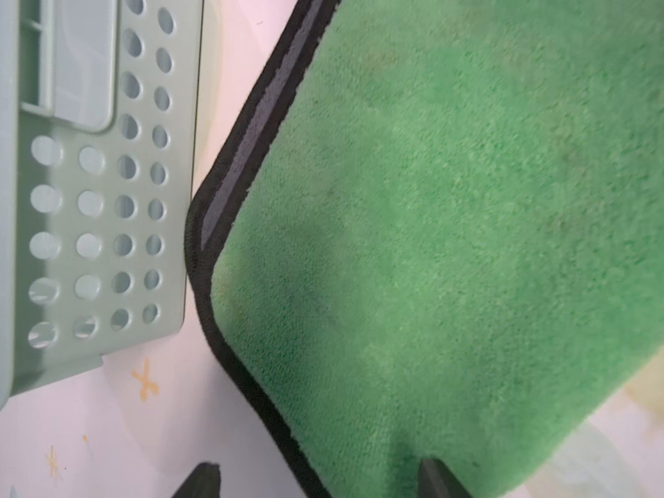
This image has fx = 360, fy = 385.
Input: To put the green dishcloth at the image centre by sliding the object itself, should it move right or left?
Output: left
Input: From the camera's view, which way should the gripper move to get away from the green dishcloth: left or right?
Output: left
